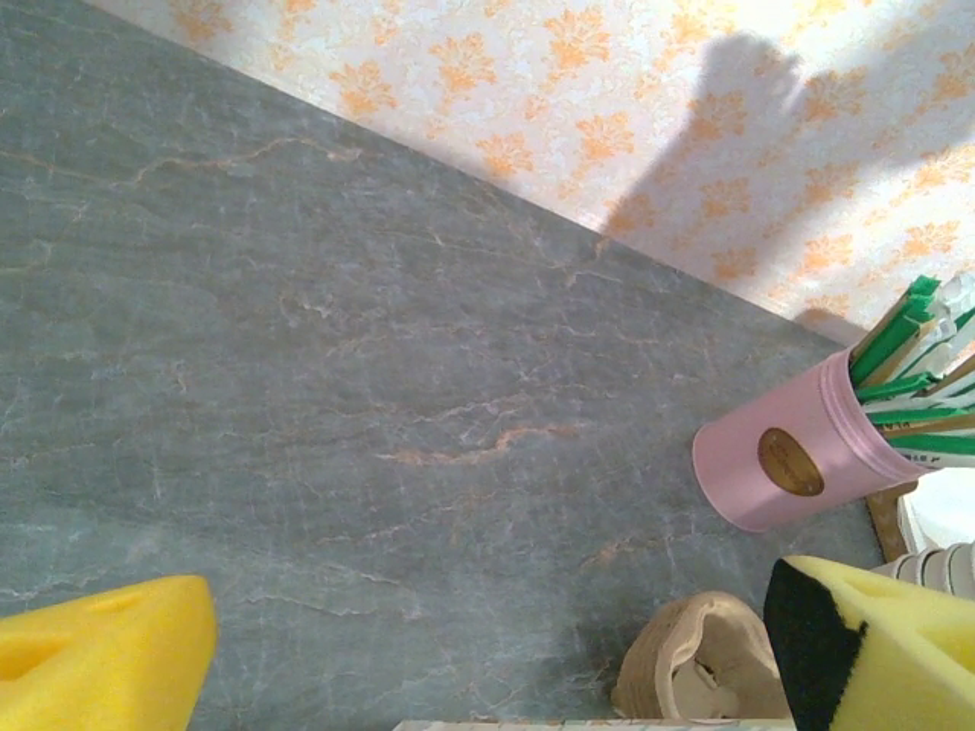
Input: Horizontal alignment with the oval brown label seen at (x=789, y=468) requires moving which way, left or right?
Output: right
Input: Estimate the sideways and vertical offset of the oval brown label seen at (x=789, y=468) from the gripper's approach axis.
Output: 0.229 m right; 0.194 m down
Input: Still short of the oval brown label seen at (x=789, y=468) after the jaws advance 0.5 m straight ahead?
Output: no
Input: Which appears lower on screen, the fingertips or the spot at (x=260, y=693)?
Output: the spot at (x=260, y=693)
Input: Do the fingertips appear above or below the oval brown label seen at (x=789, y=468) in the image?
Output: below
